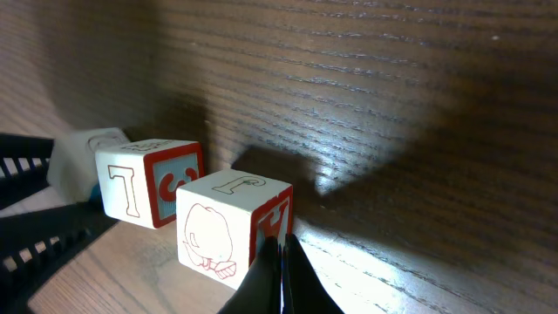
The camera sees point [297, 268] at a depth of 7 centimeters.
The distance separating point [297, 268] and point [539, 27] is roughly 8 centimeters.
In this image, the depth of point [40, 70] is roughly 18 centimeters.
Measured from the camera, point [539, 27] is 7 centimeters away.
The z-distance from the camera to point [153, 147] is 11 centimeters.
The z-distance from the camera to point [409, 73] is 8 centimeters.
